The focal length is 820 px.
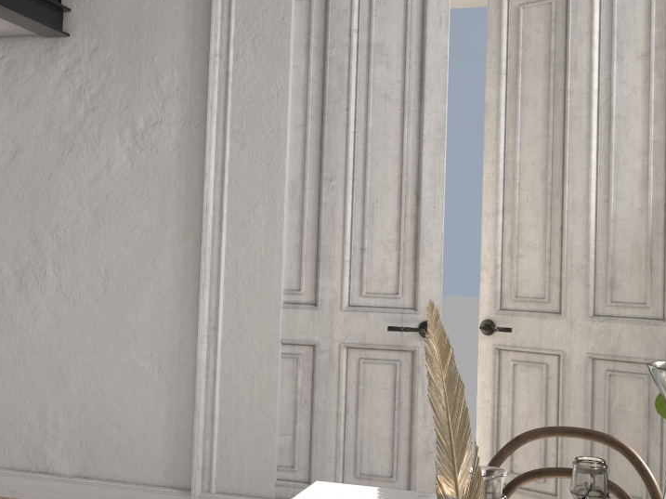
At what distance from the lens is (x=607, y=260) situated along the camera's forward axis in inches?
146

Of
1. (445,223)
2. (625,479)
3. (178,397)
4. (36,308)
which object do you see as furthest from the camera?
(445,223)

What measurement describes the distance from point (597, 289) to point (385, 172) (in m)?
1.13

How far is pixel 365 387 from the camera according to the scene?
3.93 m

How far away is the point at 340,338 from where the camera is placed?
3952mm

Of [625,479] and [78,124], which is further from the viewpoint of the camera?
[78,124]

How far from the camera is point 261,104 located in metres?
4.10

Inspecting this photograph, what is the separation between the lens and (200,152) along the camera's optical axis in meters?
4.20

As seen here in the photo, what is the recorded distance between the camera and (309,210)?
4.04 metres

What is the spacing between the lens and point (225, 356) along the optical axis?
411 centimetres

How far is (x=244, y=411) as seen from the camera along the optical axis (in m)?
4.07

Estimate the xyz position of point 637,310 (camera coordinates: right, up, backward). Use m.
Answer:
(1.36, -0.27, -3.62)

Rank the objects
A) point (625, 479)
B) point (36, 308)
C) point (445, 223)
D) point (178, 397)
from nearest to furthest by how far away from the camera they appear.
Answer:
point (625, 479), point (178, 397), point (36, 308), point (445, 223)

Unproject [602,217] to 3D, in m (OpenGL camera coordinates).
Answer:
(1.24, 0.15, -3.75)

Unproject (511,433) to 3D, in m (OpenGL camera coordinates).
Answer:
(0.87, -0.90, -4.01)

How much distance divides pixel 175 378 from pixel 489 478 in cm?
334

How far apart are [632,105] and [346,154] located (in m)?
1.35

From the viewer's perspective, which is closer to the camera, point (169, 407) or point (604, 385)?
point (604, 385)

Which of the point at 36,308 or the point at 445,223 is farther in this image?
the point at 445,223

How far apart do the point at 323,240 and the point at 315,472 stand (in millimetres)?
1111

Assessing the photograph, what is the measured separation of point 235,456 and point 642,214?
7.36ft

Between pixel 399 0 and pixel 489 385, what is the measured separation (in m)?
1.94

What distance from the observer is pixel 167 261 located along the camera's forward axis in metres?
4.23
